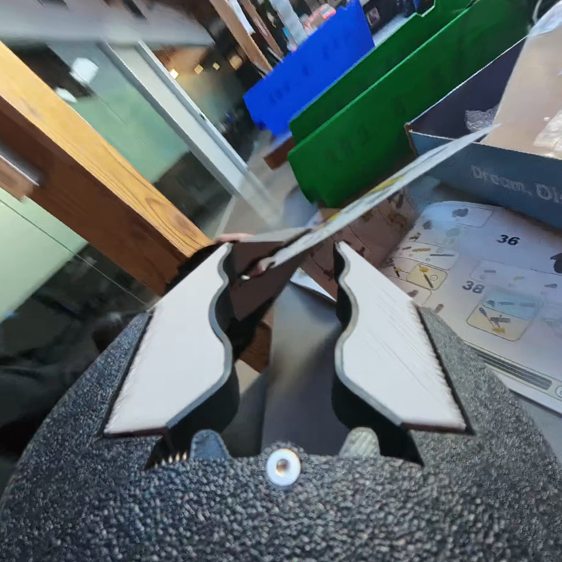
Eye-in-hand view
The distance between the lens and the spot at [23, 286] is 183.2 cm.
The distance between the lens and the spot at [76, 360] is 41.1 cm.
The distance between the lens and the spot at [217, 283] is 10.6 cm.
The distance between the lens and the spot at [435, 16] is 43.5 cm.
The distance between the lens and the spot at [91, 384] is 7.1 cm.
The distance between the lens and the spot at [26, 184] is 65.5 cm.
